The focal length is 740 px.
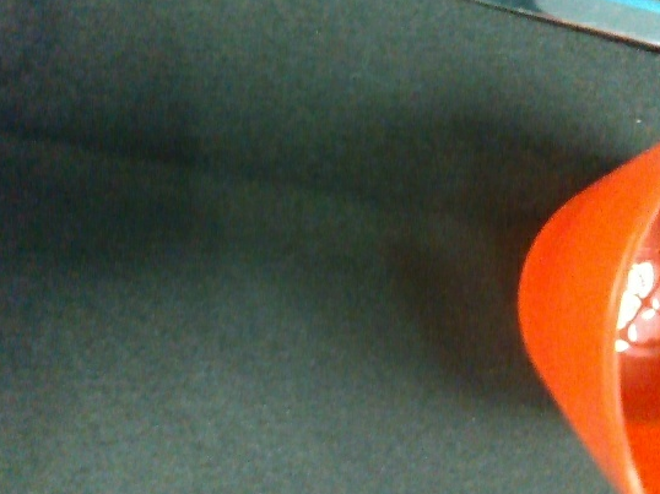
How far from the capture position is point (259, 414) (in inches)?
6.87

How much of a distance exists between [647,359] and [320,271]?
7.7 cm

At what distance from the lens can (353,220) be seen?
0.570 feet

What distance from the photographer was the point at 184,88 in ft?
0.569

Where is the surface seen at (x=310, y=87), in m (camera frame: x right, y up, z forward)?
(-0.004, 0.037, 0.173)

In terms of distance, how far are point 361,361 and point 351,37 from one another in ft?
0.248

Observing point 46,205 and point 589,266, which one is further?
point 46,205

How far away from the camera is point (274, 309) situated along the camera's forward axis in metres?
0.174

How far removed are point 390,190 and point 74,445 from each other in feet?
0.310

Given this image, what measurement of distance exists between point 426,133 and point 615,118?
0.043 m

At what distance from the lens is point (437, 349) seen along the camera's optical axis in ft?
0.571

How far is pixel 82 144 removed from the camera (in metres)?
0.174

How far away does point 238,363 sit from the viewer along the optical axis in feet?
0.572

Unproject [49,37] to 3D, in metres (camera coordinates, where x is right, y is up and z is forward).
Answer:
(-0.065, 0.049, 0.173)

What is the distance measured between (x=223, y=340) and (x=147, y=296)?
0.81 inches

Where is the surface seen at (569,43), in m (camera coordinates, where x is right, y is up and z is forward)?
(0.055, 0.047, 0.173)

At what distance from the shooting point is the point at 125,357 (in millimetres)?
175

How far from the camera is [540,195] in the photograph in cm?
17.3

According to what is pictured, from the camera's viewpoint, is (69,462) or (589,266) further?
(69,462)

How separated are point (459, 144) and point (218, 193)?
5.7 cm
